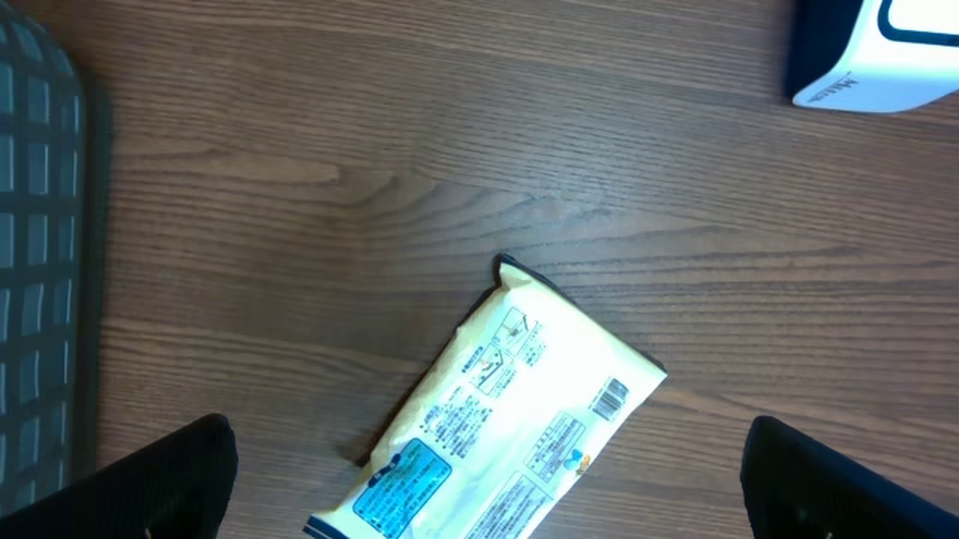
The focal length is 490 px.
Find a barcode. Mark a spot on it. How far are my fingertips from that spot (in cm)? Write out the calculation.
Where the fingertips would meet: at (476, 443), depth ≈ 9.5 cm
Barcode: at (610, 402), depth ≈ 30.8 cm
Ahead = object depth − fingertip depth = 30.8 − 9.5 = 21.3 cm
Right of the fingertips ≈ 8.3 cm
Down from the fingertips ≈ 4.9 cm
Total distance = √(ahead² + right² + down²) = √(21.3² + 8.3² + 4.9²) = 23.4 cm
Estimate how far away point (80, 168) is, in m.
0.28
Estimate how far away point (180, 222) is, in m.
0.33
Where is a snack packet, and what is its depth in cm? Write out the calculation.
Pixel: (531, 390)
Edges: (411, 395), (556, 502)
Size in the image = √((556 − 411)² + (502 − 395)²) = 180 px
True size ≈ 11.5 cm
Depth = focal length × true size / size in the image = 490 × 11.5 / 180 = 31.3 cm
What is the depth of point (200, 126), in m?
0.32
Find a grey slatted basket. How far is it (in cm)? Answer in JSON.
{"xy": [54, 111], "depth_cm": 25.5}
